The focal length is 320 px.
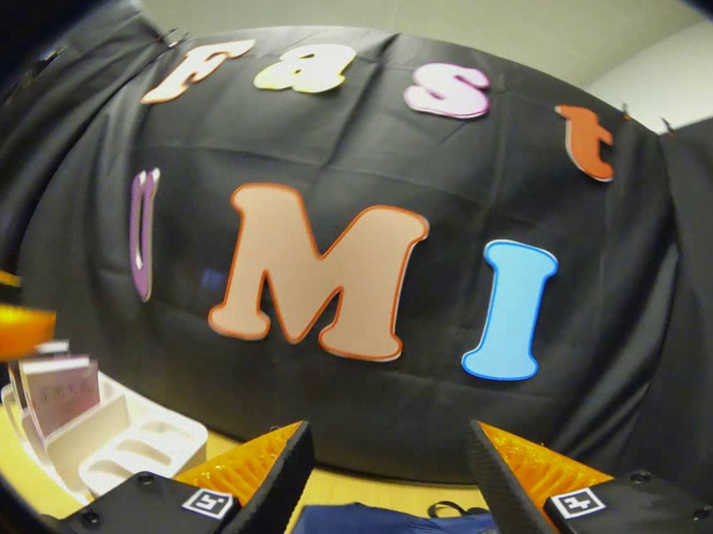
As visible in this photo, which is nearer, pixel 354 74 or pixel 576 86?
pixel 354 74

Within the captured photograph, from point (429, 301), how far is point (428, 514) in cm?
56.6

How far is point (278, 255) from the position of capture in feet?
1.88

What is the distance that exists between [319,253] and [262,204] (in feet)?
0.54

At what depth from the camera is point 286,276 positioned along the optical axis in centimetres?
57.1

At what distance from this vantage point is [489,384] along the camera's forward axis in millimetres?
559

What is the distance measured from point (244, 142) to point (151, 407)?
0.62m

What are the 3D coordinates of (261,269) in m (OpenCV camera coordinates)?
(-0.183, 0.004, 0.573)

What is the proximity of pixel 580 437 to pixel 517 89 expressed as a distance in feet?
3.57

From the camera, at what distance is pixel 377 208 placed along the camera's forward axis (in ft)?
1.91

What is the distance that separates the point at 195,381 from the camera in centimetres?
62.3

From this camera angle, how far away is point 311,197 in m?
0.58

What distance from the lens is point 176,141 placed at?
0.60 metres

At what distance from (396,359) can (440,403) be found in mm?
149

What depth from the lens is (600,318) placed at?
1.895 feet

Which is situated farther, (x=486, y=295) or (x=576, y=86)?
(x=576, y=86)

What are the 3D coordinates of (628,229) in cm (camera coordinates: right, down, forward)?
(74.4, -14.6, 61.0)

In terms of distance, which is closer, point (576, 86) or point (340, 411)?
point (340, 411)

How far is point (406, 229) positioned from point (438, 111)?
334mm

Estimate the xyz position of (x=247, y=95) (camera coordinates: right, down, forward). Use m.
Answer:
(-0.265, -0.454, 0.585)

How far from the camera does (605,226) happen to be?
61.8 cm
